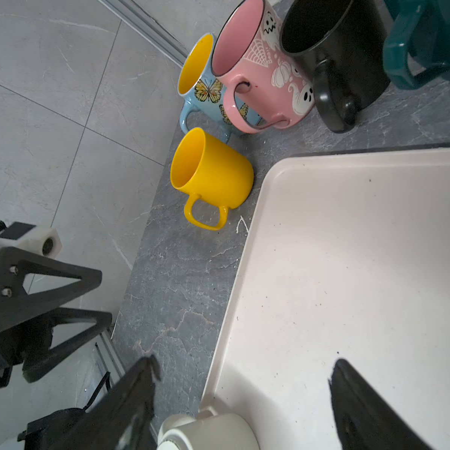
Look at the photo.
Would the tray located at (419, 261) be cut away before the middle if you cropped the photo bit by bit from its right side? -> Yes.
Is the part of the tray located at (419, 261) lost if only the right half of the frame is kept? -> No.
